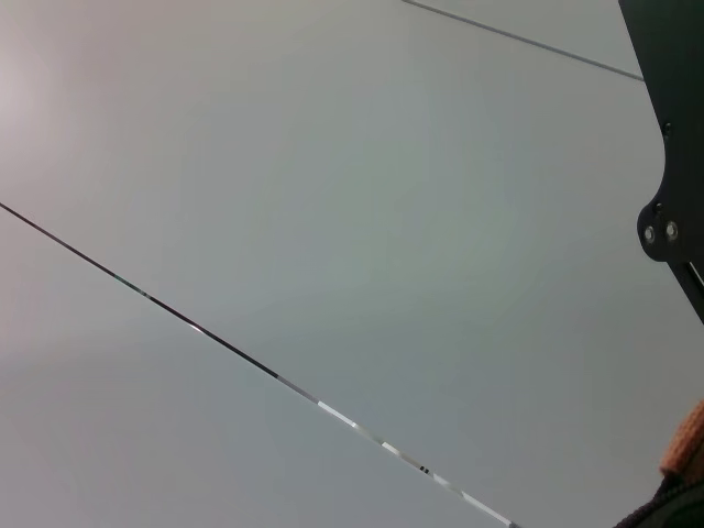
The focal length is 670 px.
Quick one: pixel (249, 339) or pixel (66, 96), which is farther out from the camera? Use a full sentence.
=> Of pixel (66, 96) and pixel (249, 339), the more distant from the viewpoint is pixel (66, 96).
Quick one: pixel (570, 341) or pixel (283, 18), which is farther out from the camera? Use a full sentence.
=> Of pixel (283, 18) and pixel (570, 341), the more distant from the viewpoint is pixel (283, 18).
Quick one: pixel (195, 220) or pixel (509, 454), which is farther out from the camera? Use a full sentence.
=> Of pixel (509, 454) and pixel (195, 220), the more distant from the viewpoint is pixel (195, 220).
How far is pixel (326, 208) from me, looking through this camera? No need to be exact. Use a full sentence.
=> From the viewpoint of this photo, pixel (326, 208) is 66 centimetres away.
